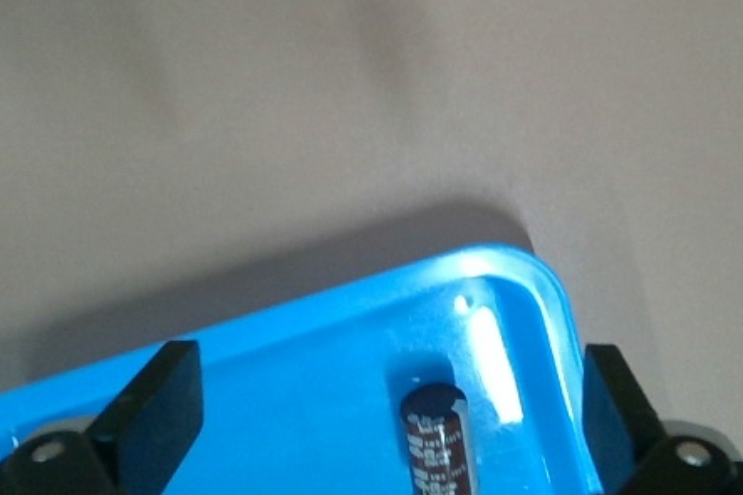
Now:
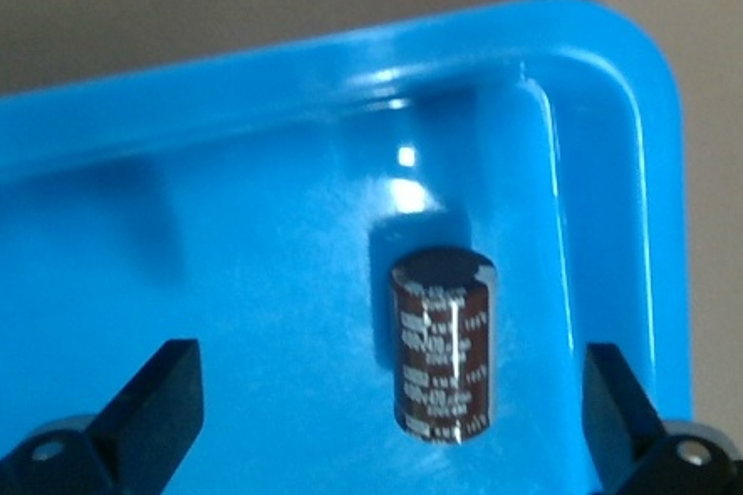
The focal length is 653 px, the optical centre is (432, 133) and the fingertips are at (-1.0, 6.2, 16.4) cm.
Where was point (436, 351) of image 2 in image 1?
[430, 458]
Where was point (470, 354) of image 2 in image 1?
[452, 459]
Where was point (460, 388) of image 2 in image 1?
[448, 480]
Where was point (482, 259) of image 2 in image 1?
[459, 393]
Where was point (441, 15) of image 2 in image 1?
[412, 263]
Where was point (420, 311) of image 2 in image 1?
[417, 433]
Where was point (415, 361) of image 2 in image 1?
[419, 464]
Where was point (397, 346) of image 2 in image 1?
[408, 455]
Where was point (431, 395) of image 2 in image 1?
[431, 485]
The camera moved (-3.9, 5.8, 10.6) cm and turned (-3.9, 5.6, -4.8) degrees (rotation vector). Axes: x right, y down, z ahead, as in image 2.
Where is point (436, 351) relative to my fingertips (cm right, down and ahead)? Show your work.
In image 1: (430, 458)
Lens distortion: small
With the camera's turn undone = (430, 458) rotated by (3.9, -5.6, 4.8) degrees = (342, 402)
Shift in x = 342 - 436 = -94 px
Pixels from centre = 342 - 432 = -90 px
Depth = (focal length * move right - pixels from centre * move ahead) / shift = (653 * (-3.9) - (-90) * 10.6) / (-94) = (-2546.7 - (-954)) / (-94) = -1592.7 / (-94) = 16.9 cm
Right of the camera = (x - centre x) * depth / focal length = (436 - 432) * 16.9 / 653 = 0.1 cm
Down from the camera = (y - centre y) * depth / focal length = (351 - 133) * 16.9 / 653 = 5.6 cm
From the fingertips = (right, down, depth) - fingertips = (0.1, 5.6, 16.9) - (-1.0, 6.2, 16.4) = (1.1, -0.6, 0.5) cm
Between the fingers? maybe
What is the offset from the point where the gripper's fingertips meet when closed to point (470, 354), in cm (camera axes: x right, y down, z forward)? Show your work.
In image 1: (452, 459)
Lens distortion: small
With the camera's turn undone = (452, 459) rotated by (3.9, -5.6, 4.8) degrees = (364, 404)
Shift in x = 364 - 470 = -106 px
Pixels from centre = 364 - 432 = -68 px
Depth = (focal length * move right - pixels from centre * move ahead) / shift = (653 * (-3.9) - (-68) * 10.6) / (-106) = (-2546.7 - (-720.8)) / (-106) = -1825.9 / (-106) = 17.2 cm
Right of the camera = (x - centre x) * depth / focal length = (470 - 432) * 17.2 / 653 = 1.0 cm
Down from the camera = (y - centre y) * depth / focal length = (354 - 133) * 17.2 / 653 = 5.8 cm
From the fingertips = (right, down, depth) - fingertips = (1.0, 5.8, 17.2) - (-1.0, 6.2, 16.4) = (2.0, -0.4, 0.8) cm
Between the fingers? maybe
